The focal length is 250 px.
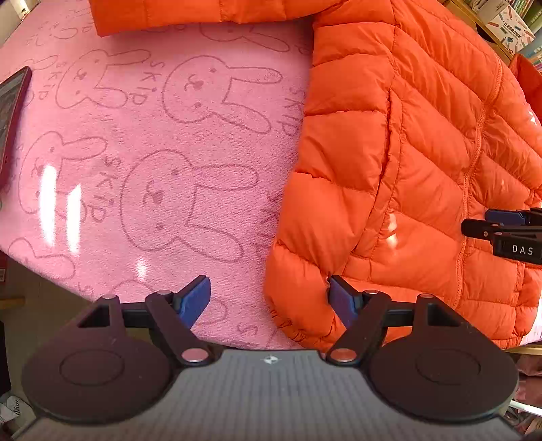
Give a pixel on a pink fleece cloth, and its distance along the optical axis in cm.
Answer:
[176,142], 18.4 cm

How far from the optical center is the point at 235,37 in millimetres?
207

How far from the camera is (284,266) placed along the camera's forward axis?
0.160 metres

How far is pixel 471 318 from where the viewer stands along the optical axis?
0.199 metres

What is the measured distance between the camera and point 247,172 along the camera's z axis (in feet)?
0.634

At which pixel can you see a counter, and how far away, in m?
[101,277], 0.157 m

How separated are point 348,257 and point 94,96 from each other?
257mm

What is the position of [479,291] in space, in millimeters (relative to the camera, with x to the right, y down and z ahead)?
(226, 78, 197)

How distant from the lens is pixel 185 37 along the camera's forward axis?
196 millimetres

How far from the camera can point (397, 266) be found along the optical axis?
0.172 m

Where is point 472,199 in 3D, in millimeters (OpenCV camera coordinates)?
(220, -21, 212)

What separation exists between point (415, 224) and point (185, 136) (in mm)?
198

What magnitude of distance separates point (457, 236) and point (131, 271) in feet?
0.948

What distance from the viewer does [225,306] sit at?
17.6cm

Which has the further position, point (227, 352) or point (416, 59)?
point (416, 59)

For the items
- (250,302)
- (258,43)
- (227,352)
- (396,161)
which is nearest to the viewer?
(227,352)

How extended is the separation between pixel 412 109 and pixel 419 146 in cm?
3.2

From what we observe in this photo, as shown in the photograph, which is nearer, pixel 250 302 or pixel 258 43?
pixel 250 302

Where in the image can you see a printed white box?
[508,24]

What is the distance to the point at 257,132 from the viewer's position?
198 millimetres
